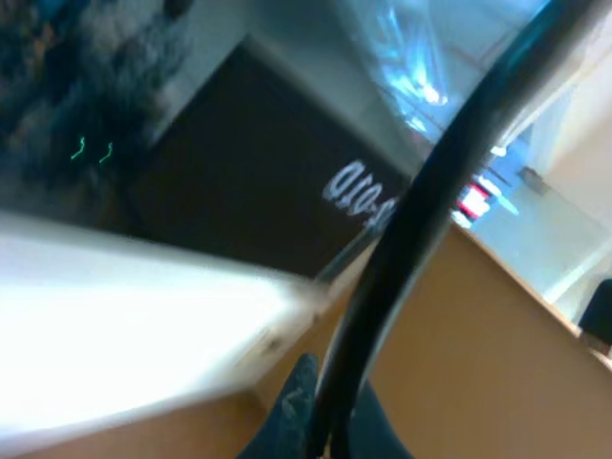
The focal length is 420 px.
### What's the z-distance of the point at (x=237, y=203) from the camera? Round it.
around 28in

### What's the z-distance of the point at (x=191, y=288) from the camera? Round it.
around 28in

### What's the z-distance of the point at (x=520, y=302) from the camera? Round it.
around 36in

### What's the z-distance of the point at (x=145, y=288) from the camera? Round it.
around 25in

### What's the z-distance of the point at (x=37, y=346) from the camera? Round it.
around 22in

### What's the z-distance of the point at (x=112, y=253) from the camera? Round it.
around 22in

### What's the depth to the point at (x=302, y=129)? Round it.
around 27in

### Not the pixel distance, the real one: how far is the point at (x=145, y=288) from the point at (x=302, y=129)? Round it.
around 14in

